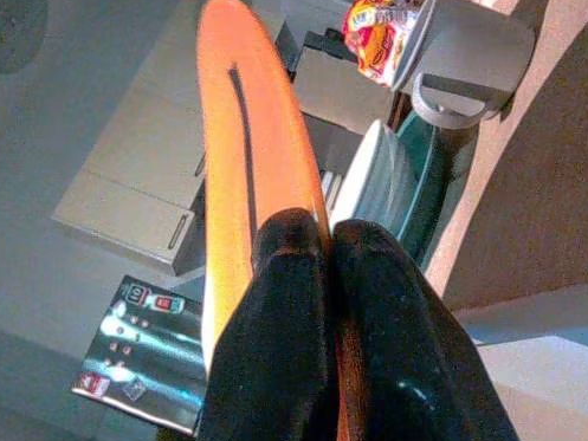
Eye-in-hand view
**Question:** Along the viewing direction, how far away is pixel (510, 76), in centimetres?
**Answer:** Around 33.2 centimetres.

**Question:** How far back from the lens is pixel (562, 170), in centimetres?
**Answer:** About 23.4 centimetres.

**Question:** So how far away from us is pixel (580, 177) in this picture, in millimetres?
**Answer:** 217 millimetres from the camera.

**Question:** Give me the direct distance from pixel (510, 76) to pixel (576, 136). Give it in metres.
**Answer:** Estimated: 0.116 metres.

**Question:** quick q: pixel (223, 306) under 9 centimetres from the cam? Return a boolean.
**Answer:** false

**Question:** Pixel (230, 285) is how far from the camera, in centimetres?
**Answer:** 21.4 centimetres, roughly.

